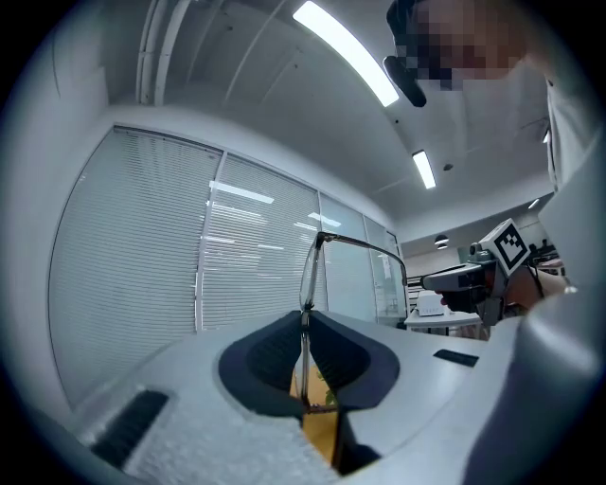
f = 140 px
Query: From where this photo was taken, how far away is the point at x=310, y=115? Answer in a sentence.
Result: The distance between the lens and the point at x=310, y=115 is 160.7 centimetres.
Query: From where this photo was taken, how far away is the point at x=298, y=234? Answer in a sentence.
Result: The distance between the lens and the point at x=298, y=234 is 130.1 centimetres.
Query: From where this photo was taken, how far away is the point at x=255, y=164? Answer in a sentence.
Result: The distance between the lens and the point at x=255, y=164 is 118.3 centimetres.
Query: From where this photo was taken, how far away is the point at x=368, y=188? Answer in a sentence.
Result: The distance between the lens and the point at x=368, y=188 is 278.4 centimetres.
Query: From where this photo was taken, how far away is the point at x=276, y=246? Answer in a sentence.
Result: The distance between the lens and the point at x=276, y=246 is 112.6 centimetres.
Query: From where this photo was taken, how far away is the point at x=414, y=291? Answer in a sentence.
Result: The distance between the lens and the point at x=414, y=291 is 310.2 centimetres.
